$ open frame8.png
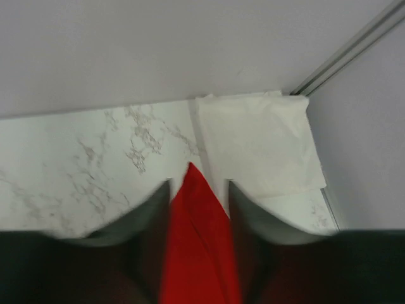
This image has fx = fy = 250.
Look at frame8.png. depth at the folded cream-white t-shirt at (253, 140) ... 525 millimeters
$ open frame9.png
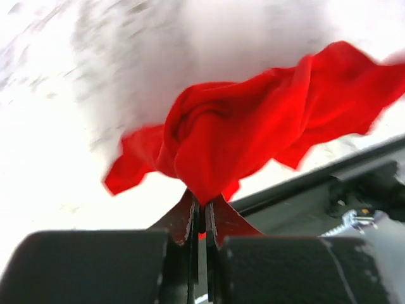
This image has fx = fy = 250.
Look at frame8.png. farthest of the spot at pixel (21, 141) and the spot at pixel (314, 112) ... the spot at pixel (314, 112)
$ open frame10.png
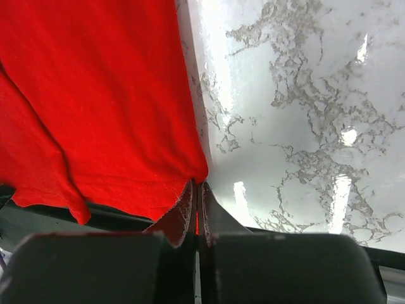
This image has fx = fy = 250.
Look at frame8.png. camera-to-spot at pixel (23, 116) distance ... 424 millimeters
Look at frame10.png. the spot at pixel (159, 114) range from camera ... 129 millimeters
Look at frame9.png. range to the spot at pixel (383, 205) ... 472 millimeters
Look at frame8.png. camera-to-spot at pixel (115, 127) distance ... 471 millimeters
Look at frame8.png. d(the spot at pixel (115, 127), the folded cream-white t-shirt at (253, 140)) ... 283 millimeters
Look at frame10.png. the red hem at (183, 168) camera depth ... 144 millimeters
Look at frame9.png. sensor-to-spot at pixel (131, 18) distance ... 304 millimeters
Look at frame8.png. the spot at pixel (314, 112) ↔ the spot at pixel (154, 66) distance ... 410 millimeters
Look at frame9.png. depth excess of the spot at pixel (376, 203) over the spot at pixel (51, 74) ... 206 millimeters
